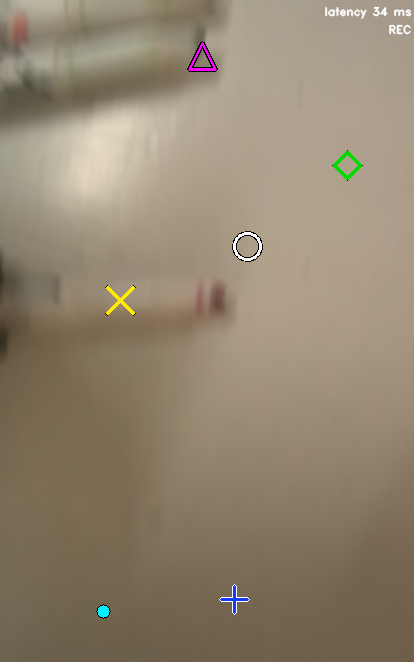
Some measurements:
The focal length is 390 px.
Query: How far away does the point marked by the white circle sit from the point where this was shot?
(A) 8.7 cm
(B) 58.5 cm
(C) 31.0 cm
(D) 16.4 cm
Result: A
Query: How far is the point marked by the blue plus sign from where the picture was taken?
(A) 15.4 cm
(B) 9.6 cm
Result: B
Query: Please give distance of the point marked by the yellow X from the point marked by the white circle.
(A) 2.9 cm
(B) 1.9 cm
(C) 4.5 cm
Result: A
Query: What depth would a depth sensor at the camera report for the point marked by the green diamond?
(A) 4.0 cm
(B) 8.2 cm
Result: B
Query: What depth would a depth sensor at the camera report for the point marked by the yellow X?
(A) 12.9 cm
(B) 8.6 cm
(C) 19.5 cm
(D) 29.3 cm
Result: B
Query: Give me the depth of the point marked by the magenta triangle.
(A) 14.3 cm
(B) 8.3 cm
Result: B
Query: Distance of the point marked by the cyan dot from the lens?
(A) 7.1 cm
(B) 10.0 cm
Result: B
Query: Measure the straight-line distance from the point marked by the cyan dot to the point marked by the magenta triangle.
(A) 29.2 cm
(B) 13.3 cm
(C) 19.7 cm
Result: B
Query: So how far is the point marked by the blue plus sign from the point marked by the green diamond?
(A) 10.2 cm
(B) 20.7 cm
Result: A
